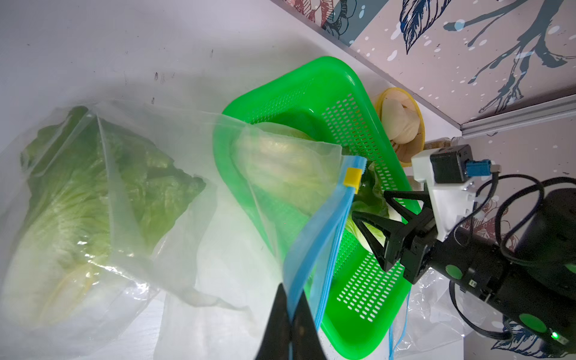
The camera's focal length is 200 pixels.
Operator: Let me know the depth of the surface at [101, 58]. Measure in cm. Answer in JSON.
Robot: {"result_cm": 25.3}
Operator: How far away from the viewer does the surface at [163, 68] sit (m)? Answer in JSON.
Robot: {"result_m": 0.286}
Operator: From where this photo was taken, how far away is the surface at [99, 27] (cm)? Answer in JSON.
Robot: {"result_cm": 25.6}
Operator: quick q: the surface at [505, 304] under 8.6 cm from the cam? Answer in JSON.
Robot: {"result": false}
